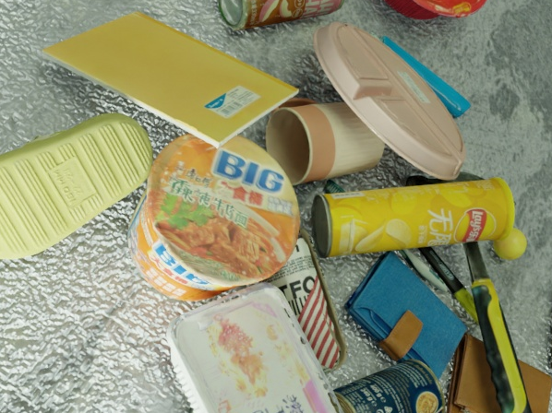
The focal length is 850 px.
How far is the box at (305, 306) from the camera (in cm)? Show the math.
Opposite edges: (292, 252), (336, 369)
True size parallel to the image plane ~ 12.9 cm
Size in pixels = sqrt((336 - 292)**2 + (369 - 252)**2) = 125 px
Depth = focal length * true size / size in pixels = 850 * 12.9 / 125 = 87.7 cm
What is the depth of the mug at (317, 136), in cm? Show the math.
Opposite edges: (265, 144), (384, 145)
True size parallel to the image plane ~ 13.1 cm
Size in pixels = sqrt((384 - 265)**2 + (145 - 144)**2) = 119 px
Depth = focal length * true size / size in pixels = 850 * 13.1 / 119 = 93.6 cm
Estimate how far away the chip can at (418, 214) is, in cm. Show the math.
Opposite edges: (310, 219), (515, 219)
True size parallel to the image plane ~ 22.3 cm
Size in pixels = 515 - 310 = 205 px
Depth = focal length * true size / size in pixels = 850 * 22.3 / 205 = 92.5 cm
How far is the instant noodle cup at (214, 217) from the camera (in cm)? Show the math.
Opposite edges: (129, 228), (299, 228)
True size parallel to the image plane ~ 16.3 cm
Size in pixels = 299 - 129 = 170 px
Depth = focal length * true size / size in pixels = 850 * 16.3 / 170 = 81.5 cm
